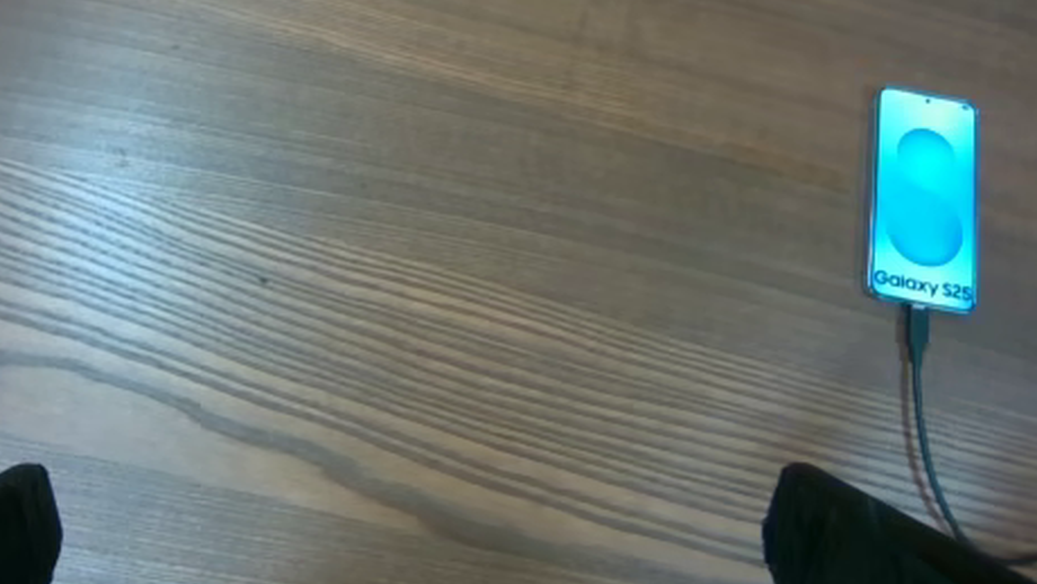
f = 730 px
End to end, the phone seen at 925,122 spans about 14.5 cm.
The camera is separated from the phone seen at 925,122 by 48.6 cm.
